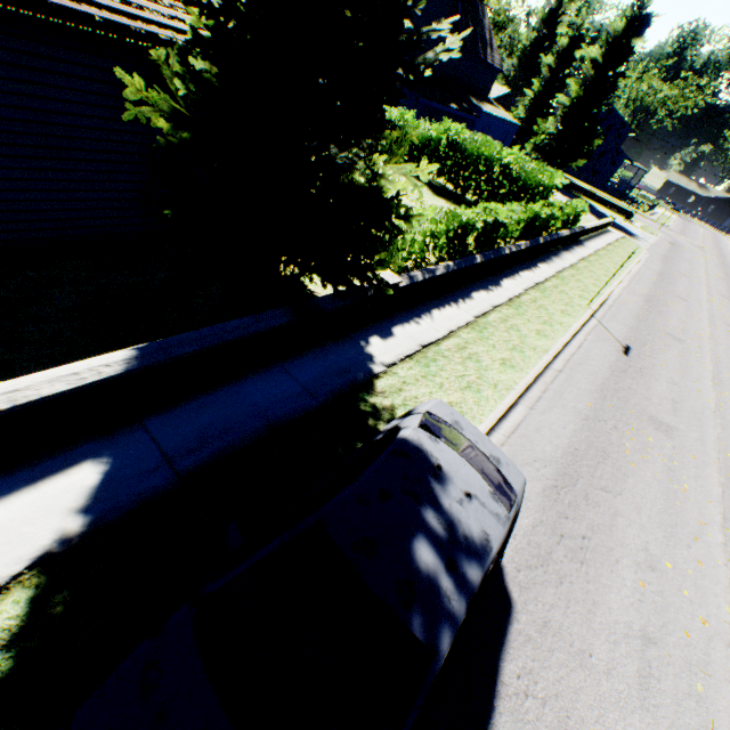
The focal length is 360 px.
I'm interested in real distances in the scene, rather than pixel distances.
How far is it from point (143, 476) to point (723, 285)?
39910 millimetres

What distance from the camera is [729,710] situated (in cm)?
456

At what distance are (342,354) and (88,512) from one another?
4.36m

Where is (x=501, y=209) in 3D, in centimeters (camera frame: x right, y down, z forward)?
(472, -539, 1263)

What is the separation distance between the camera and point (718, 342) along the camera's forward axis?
16391 mm

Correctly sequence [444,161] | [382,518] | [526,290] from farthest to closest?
[444,161] → [526,290] → [382,518]

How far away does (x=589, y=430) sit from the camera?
8008mm

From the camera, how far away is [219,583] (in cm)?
272

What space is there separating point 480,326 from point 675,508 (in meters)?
5.45

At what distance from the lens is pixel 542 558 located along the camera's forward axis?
5270 mm

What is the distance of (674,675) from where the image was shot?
4645 mm

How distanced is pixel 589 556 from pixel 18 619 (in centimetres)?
683

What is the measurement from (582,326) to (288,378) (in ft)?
35.5

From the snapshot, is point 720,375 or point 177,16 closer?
point 177,16

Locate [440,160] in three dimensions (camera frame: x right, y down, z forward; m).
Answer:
(4.07, -10.99, 19.59)

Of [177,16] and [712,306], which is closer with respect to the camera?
[177,16]

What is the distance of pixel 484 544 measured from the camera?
10.7 ft

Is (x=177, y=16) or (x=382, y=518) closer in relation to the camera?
(x=382, y=518)

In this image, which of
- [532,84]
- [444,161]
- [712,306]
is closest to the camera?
[444,161]

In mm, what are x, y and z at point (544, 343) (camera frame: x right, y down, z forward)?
(5003, -588, 10164)

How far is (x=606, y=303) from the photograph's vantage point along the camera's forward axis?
1513 cm

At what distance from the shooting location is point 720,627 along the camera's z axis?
5.40m

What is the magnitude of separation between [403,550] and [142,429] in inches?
141
